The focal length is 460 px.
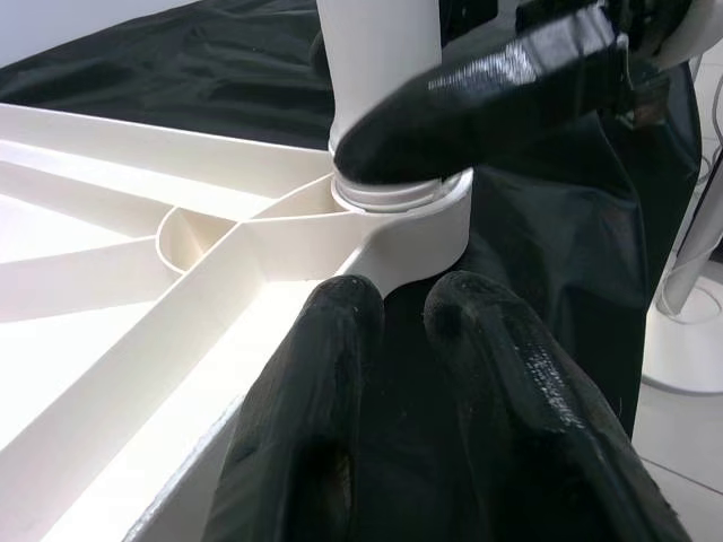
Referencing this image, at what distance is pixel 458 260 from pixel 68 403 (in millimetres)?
141

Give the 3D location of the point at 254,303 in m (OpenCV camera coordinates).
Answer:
(-0.045, 0.014, 0.184)

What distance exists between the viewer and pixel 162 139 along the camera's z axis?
244 millimetres

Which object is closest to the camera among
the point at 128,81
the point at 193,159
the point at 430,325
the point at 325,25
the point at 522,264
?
the point at 430,325

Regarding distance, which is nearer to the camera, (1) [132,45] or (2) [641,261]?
(2) [641,261]

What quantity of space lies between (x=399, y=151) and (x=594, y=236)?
0.355 feet

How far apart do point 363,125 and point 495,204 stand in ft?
0.313

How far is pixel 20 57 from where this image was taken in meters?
0.496

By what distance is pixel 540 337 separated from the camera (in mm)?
68

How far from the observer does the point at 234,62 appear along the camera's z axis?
0.379 metres

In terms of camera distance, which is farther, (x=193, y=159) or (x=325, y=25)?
(x=193, y=159)

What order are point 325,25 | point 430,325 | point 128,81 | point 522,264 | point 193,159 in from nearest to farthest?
point 430,325, point 325,25, point 522,264, point 193,159, point 128,81

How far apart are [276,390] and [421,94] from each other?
0.079m

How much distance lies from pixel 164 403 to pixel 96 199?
14.6cm

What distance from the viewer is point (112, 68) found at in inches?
16.47

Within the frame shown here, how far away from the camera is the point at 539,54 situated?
0.320ft

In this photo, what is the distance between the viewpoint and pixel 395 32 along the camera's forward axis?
0.130 metres

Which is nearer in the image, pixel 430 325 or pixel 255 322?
pixel 430 325

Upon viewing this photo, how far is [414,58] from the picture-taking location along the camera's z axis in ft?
0.444

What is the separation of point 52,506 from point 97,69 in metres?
0.416

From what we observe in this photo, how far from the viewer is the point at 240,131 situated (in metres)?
0.291

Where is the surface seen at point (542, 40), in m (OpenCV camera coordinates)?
(0.038, -0.049, 0.098)

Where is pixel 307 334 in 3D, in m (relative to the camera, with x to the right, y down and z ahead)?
(-0.009, 0.010, 0.071)
